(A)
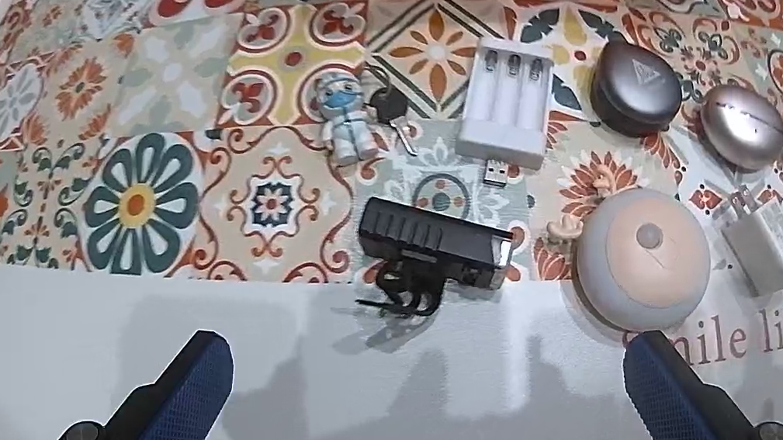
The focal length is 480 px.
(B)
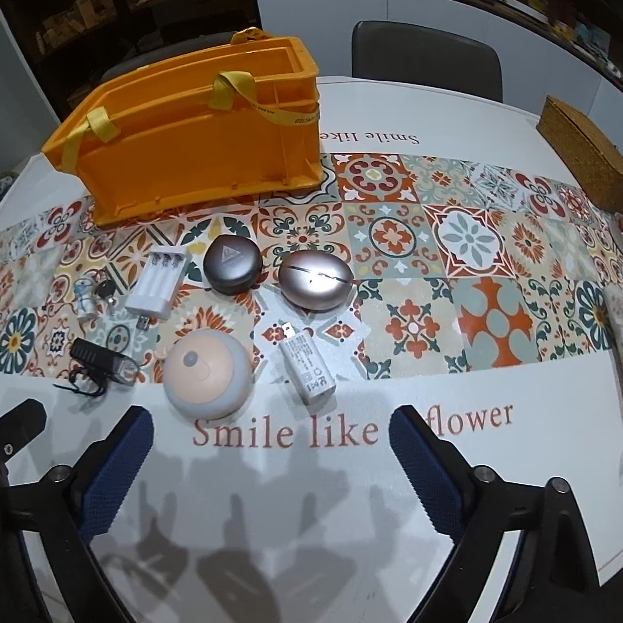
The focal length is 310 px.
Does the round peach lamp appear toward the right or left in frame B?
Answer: Left.
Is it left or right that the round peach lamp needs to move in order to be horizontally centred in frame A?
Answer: Left.
